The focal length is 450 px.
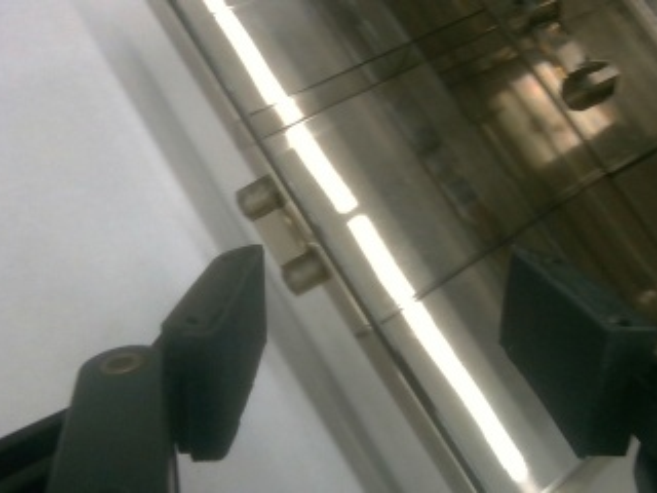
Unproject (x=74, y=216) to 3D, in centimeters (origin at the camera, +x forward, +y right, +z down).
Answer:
(16.2, -9.1, -1.1)

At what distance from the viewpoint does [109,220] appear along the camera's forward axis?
6.47 inches

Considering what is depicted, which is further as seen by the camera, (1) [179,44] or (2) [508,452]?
(1) [179,44]

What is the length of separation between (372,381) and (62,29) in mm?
185

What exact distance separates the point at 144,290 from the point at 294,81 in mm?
109

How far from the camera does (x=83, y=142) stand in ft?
0.559

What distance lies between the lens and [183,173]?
17.5 centimetres

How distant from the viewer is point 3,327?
0.484 feet

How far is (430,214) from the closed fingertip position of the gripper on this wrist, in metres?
0.088

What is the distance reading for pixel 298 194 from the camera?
18.2cm

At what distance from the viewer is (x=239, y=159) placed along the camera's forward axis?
18.2 cm

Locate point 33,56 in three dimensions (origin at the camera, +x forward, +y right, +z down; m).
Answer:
(0.176, -0.114, -0.074)

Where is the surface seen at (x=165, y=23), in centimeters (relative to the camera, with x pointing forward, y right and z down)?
(19.3, -7.0, -9.6)

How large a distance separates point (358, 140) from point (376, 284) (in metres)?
0.064

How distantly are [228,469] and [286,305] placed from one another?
0.190ft

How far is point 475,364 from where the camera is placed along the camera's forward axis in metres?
0.177

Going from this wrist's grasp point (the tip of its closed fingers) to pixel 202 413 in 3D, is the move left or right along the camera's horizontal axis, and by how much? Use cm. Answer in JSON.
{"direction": "left", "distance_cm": 3.2}

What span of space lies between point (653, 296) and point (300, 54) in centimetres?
19.8

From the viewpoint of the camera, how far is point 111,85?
0.590 ft

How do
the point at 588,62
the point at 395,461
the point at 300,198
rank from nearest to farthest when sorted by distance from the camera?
the point at 588,62 → the point at 395,461 → the point at 300,198

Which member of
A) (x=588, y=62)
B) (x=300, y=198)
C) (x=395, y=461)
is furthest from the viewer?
(x=300, y=198)

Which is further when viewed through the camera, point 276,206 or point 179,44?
point 179,44

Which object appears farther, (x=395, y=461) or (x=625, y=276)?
(x=625, y=276)

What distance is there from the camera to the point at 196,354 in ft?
0.217

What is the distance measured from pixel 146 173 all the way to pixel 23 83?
0.190 ft

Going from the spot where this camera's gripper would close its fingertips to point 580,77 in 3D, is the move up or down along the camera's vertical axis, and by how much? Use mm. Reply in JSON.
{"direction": "up", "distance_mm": 51}

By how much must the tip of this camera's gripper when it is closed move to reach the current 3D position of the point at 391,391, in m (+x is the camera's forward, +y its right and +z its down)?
(0.055, 0.011, 0.048)
